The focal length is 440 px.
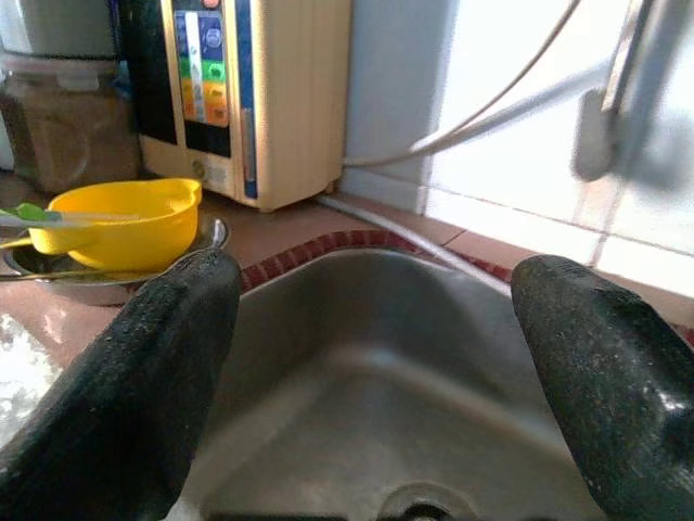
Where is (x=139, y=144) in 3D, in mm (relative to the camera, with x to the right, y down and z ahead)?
(-253, -134, 536)

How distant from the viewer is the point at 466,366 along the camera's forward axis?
1.462ft

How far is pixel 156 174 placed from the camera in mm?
538

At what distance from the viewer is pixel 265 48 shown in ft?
1.262

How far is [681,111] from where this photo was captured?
1.157ft

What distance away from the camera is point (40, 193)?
50.8cm

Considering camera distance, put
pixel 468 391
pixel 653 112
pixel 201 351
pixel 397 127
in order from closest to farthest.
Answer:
pixel 201 351, pixel 653 112, pixel 468 391, pixel 397 127

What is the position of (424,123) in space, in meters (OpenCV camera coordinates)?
(0.091, -0.147, 0.490)

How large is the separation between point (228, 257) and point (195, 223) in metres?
0.281

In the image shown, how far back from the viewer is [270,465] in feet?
1.278

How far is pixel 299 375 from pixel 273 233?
5.94 inches

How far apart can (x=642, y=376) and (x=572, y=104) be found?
40.6cm

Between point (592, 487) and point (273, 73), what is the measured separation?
0.400m

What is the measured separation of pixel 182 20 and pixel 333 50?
152 millimetres

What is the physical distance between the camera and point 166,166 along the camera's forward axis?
20.31 inches

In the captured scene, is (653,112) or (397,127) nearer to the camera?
(653,112)

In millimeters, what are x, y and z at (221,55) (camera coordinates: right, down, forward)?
(-115, -186, 408)

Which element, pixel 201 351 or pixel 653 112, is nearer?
pixel 201 351

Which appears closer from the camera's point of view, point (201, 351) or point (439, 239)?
point (201, 351)

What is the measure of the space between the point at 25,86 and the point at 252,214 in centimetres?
26.4

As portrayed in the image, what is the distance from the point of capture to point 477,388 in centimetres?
44.4

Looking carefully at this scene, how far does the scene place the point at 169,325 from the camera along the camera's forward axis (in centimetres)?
6.7

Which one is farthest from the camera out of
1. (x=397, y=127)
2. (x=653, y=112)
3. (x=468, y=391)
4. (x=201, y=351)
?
(x=397, y=127)
